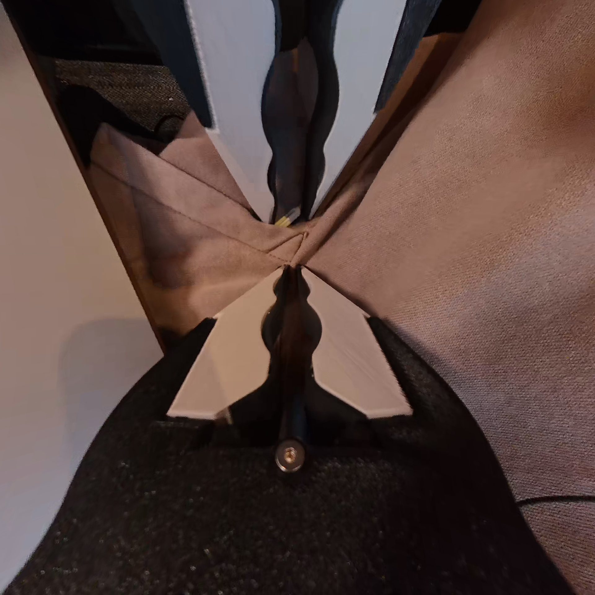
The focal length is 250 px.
Question: what's the real distance the point at (330, 187) to the point at (184, 112)
Answer: ~12.2cm

Question: In the actual world, the pale grey worktop @ (38, 289) is how far from the point at (475, 56)?
Answer: ~20.0cm

Question: What is the Euclidean distance between the point at (285, 403) and the point at (204, 279)?
Answer: ~8.0cm

